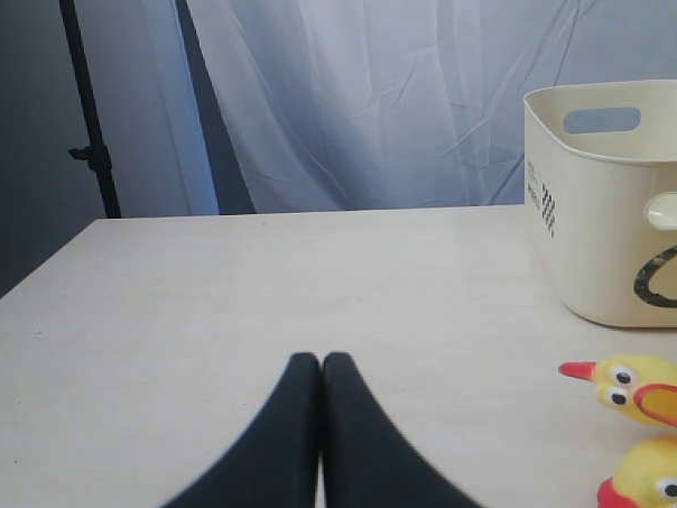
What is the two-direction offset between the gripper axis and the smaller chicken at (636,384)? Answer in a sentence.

The sideways and vertical offset from the gripper's axis to the smaller chicken at (636,384) is 16.2 centimetres to the right and 9.5 centimetres down.

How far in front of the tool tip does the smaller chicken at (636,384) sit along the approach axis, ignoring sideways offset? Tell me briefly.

14.1 centimetres forward.

